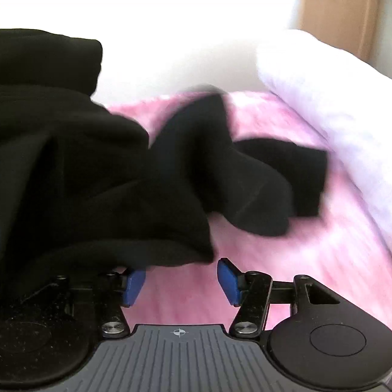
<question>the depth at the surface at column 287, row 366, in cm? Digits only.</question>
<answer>3.8</answer>
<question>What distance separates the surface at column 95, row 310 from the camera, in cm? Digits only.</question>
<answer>6.0</answer>
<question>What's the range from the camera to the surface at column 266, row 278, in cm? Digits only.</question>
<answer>8.8</answer>
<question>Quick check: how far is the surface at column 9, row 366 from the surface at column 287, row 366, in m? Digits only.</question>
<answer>0.066</answer>
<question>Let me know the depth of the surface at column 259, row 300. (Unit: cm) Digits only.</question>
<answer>7.2</answer>
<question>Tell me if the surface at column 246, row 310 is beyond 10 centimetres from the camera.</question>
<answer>no</answer>
